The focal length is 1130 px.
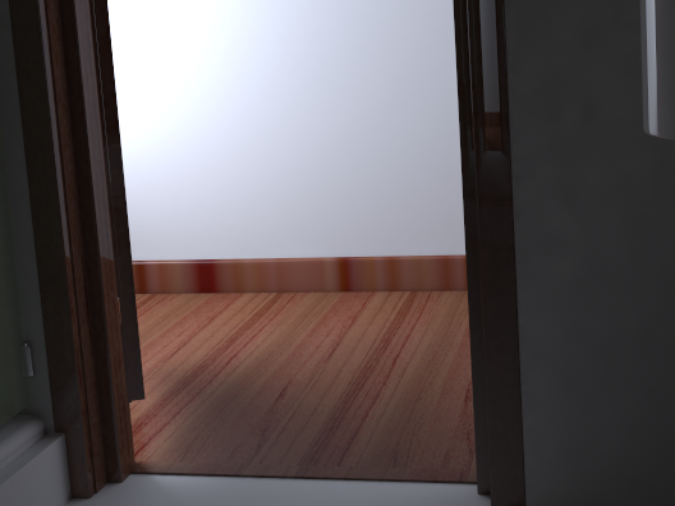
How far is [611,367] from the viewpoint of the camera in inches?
74.2

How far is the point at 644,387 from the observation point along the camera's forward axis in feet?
6.17

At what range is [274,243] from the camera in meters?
3.65

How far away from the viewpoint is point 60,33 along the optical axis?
2038 millimetres

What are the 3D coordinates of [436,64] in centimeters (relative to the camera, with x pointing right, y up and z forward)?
(30, 57, 341)

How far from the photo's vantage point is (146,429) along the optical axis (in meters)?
2.48

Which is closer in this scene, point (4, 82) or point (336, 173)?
point (4, 82)

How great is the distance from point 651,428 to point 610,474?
0.35 feet

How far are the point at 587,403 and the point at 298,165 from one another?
1.83m

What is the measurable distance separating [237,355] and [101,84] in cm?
105

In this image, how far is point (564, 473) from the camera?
194 centimetres

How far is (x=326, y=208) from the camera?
3585 millimetres

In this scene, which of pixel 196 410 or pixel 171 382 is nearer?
pixel 196 410

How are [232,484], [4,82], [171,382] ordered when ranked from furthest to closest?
1. [171,382]
2. [232,484]
3. [4,82]

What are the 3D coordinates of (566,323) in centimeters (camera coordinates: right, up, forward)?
(38, -12, 189)

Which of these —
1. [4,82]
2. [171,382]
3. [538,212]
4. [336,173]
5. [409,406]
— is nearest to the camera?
[538,212]

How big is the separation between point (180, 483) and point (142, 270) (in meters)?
1.63

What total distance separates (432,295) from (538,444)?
156 cm

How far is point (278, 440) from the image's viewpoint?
2373mm

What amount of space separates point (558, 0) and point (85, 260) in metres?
0.99

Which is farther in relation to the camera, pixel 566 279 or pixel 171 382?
pixel 171 382

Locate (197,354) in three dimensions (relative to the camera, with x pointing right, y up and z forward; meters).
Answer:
(-0.37, -0.27, 3.03)

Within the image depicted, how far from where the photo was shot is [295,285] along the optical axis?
364 centimetres
